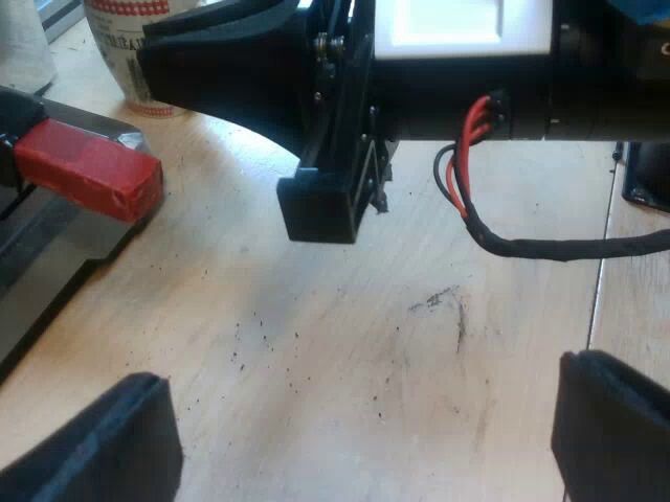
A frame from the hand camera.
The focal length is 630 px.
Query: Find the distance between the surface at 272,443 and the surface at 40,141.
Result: 17.6 cm
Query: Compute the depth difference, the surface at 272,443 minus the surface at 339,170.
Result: 14.9 cm
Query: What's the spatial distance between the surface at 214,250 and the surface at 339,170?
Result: 24.2 cm
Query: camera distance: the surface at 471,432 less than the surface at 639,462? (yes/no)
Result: No
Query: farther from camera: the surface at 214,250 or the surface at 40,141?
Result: The surface at 214,250
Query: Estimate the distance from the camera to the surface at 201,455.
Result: 30.9 cm
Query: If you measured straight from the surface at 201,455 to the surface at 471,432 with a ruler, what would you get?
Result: 13.6 cm
